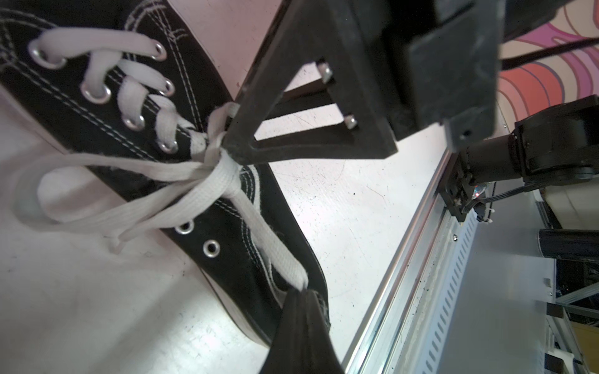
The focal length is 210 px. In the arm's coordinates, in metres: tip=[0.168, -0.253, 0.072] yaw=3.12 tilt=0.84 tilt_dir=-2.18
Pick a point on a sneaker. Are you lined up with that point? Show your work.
Sneaker: pixel (226, 227)
Going straight down, the gripper lands at: (272, 286)
Offset right in the image ~ -0.027 m
Offset up in the image ~ 0.031 m
Image right, in the arm's axes = (cos(yaw), sin(yaw)) = (cos(3.12), sin(3.12)) = (-1.000, 0.022)
Image up, in the arm's axes = (-sin(yaw), cos(yaw)) = (-0.022, -1.000)
Move = offset right * image right + offset up * image up = -0.027 * (-1.000, 0.022) + 0.031 * (-0.022, -1.000) = (0.026, -0.032) m
Target = tip + move = (0.168, -0.253) + (0.026, -0.032) = (0.194, -0.285) m
Distance to move = sqrt(0.026**2 + (-0.032)**2) = 0.041 m
Lined up (within 0.02 m)? 0.041 >= 0.02, so no
